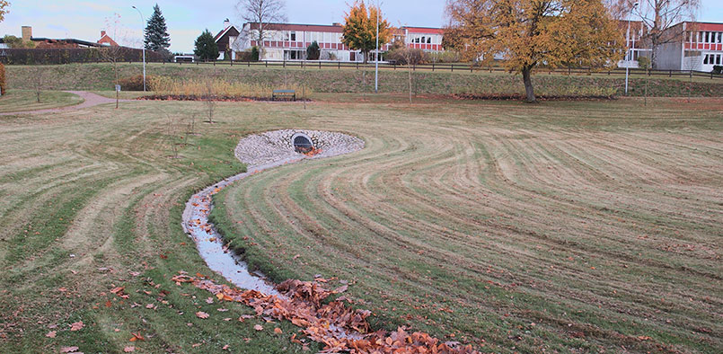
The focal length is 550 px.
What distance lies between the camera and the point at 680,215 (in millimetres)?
10547

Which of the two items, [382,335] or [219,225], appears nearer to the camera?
[382,335]

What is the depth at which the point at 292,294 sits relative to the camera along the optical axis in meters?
7.42

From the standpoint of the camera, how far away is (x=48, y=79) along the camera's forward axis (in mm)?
45250

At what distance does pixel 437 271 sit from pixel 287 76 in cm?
3998

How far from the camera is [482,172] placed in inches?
623

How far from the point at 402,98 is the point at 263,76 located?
14.0m

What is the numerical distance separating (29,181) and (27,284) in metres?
6.22

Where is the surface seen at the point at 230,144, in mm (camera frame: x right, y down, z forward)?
(-4715, -1179, 19734)

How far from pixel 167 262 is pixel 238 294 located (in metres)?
1.71

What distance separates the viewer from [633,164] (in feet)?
55.1

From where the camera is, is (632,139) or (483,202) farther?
(632,139)

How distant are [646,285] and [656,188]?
22.9 ft

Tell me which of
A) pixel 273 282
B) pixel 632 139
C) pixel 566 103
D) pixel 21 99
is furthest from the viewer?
pixel 566 103

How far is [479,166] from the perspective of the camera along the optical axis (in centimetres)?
1669

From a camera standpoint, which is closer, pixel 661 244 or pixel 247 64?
pixel 661 244

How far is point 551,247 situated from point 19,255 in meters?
8.05

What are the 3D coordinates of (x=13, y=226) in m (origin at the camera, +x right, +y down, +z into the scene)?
(-5.75, 0.82, 9.05)

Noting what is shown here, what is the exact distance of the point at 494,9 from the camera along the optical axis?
33.0 metres

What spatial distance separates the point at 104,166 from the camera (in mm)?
14539

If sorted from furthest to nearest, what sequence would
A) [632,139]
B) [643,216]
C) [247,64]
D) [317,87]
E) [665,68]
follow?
[665,68]
[247,64]
[317,87]
[632,139]
[643,216]

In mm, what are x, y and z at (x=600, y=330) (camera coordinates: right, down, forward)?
(2678, 1716, 6152)

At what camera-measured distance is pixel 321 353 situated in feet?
18.6
